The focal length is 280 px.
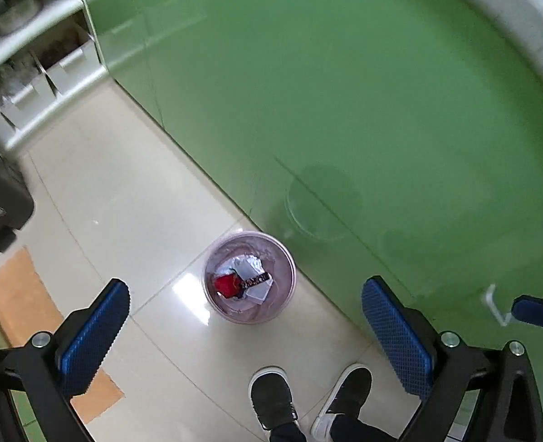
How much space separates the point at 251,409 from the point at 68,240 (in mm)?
774

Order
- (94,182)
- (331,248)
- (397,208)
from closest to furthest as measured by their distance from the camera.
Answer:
(397,208), (331,248), (94,182)

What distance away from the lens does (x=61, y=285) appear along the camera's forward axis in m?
0.67

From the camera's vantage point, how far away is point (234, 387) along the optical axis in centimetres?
70.5

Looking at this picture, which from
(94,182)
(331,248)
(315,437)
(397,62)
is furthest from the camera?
(94,182)

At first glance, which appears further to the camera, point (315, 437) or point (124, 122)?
point (124, 122)

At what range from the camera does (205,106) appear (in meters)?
0.49

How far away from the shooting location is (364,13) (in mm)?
165

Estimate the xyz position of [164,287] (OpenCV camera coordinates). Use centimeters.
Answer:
(-30.4, 19.5, 74.7)

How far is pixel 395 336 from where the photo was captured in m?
0.08

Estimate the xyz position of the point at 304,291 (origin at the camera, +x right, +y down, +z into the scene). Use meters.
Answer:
(0.100, 0.213, 0.820)

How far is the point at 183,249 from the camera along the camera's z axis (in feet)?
2.58

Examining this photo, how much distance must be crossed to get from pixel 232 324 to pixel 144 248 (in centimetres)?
34.4

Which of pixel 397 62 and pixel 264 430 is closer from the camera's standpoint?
pixel 397 62

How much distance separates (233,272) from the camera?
75.2 cm

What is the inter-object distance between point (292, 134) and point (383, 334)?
31.7 centimetres

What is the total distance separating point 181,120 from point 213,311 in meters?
0.53

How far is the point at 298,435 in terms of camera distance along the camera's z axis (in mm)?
573

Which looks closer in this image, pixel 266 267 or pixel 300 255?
pixel 300 255

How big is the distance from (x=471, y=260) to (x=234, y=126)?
42.5 centimetres

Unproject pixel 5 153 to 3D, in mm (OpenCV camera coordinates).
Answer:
(-977, -233, 652)

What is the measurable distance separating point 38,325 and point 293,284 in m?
0.81

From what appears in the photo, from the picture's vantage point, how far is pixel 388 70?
194mm
